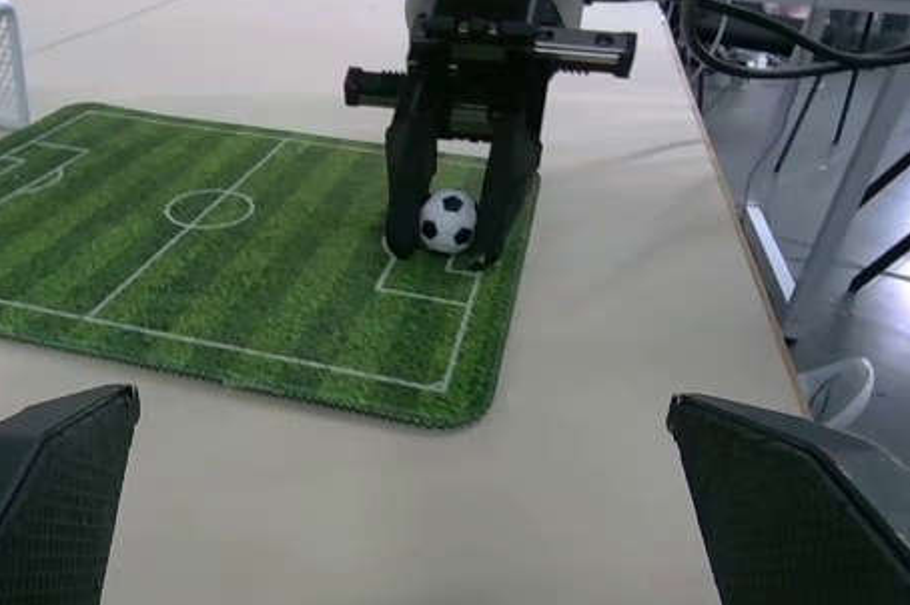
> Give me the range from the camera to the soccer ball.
roughly 26.1 centimeters
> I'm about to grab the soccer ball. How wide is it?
roughly 1.8 centimeters
